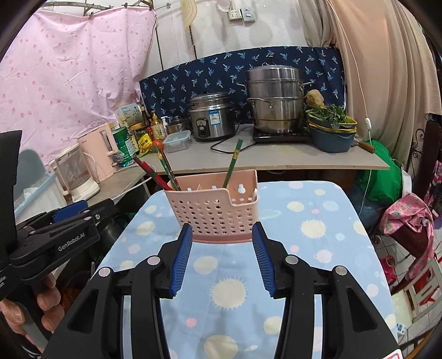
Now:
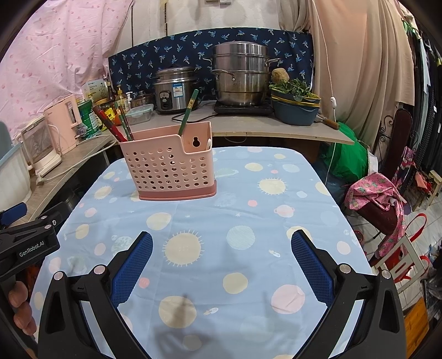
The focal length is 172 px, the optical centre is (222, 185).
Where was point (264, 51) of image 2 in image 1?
[297, 74]
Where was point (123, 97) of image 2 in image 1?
[159, 122]
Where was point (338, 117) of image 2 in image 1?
[372, 136]
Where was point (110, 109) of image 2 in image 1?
[146, 135]
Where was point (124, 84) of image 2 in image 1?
[158, 108]
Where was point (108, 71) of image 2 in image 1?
[141, 95]
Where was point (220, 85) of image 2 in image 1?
[257, 113]
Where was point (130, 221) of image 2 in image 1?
hidden
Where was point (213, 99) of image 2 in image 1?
[249, 122]
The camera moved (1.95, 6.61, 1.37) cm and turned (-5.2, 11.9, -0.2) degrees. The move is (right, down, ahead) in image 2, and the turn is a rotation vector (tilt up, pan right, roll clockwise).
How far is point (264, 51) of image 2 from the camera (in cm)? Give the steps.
Match in image 1: (297, 74)
Lens distortion: too large to triangulate
Estimated depth ~ 58.3 cm
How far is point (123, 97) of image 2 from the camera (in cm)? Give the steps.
Match in image 1: (159, 122)
Lens distortion: too large to triangulate
Estimated depth ~ 87.1 cm
